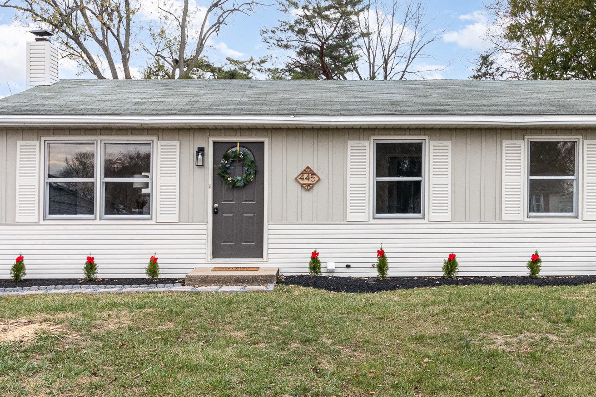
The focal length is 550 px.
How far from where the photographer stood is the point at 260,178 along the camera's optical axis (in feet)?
28.8

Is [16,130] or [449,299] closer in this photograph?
[449,299]

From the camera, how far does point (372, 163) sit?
8.63 meters

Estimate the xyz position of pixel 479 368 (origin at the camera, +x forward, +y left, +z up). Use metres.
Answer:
(4.23, -1.44, -1.35)

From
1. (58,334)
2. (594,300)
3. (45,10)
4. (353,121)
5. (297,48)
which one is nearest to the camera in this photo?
(58,334)

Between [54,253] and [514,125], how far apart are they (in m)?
7.47

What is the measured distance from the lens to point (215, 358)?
4.42 meters

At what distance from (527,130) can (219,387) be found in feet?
21.9

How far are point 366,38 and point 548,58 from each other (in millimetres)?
8130

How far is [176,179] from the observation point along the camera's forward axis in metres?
8.77

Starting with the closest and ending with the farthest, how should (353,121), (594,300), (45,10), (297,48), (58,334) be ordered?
(58,334)
(594,300)
(353,121)
(45,10)
(297,48)

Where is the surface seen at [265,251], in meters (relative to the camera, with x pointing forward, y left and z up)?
(8.78, 0.51, -0.84)

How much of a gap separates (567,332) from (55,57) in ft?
34.8

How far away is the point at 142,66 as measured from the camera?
22.7 metres

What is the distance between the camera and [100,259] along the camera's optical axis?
349 inches

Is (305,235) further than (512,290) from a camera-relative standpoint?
Yes

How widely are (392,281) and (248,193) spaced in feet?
8.72

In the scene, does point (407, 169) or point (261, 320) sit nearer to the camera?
point (261, 320)

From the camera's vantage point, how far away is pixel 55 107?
8.80 meters

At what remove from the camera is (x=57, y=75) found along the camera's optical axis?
36.7 feet

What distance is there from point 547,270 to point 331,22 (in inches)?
726

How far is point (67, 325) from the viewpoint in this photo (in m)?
5.32

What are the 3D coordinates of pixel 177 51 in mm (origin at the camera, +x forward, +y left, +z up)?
(22956, 4931, 6071)
